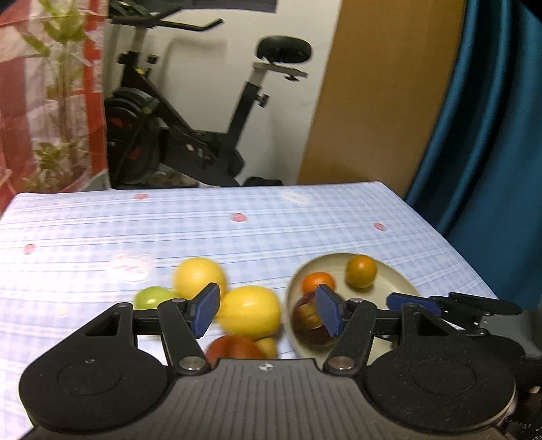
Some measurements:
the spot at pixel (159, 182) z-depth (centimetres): 125.8
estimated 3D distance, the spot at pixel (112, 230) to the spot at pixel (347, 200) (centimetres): 44.7
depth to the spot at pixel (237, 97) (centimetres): 115.5
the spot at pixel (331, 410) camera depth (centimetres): 4.2
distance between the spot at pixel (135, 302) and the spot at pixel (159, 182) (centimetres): 118.5
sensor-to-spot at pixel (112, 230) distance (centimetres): 32.9
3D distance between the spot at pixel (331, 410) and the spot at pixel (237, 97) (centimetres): 132.1
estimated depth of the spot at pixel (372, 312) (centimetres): 9.1
